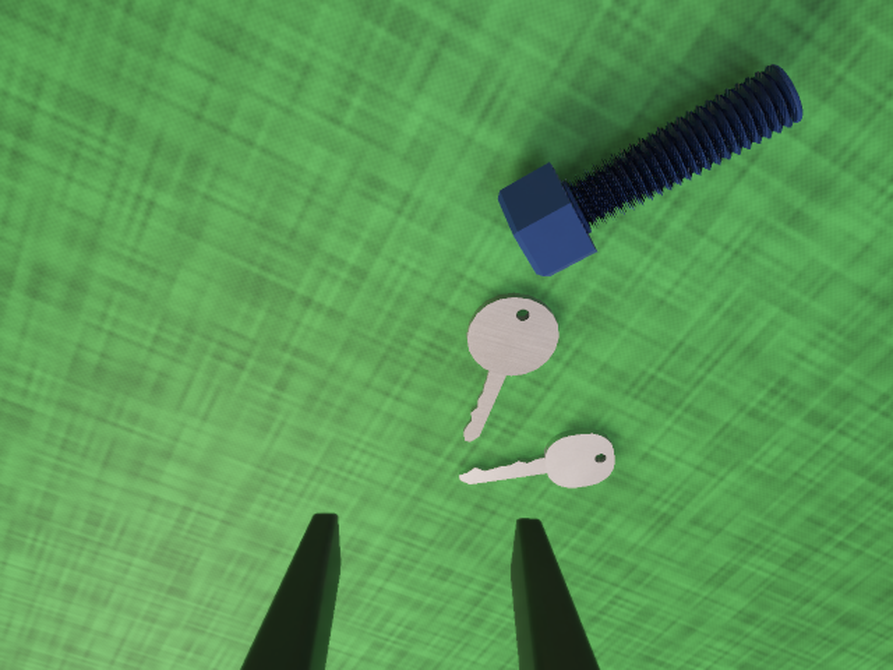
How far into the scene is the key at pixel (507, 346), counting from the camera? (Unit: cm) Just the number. 22.0
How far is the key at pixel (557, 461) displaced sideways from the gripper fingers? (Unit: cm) right 4.1
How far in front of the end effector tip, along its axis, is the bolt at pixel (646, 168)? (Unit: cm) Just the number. 8.0
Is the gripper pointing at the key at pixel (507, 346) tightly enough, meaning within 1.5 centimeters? nope
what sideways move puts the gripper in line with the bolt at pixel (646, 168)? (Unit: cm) right 5.3
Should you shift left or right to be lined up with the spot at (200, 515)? left
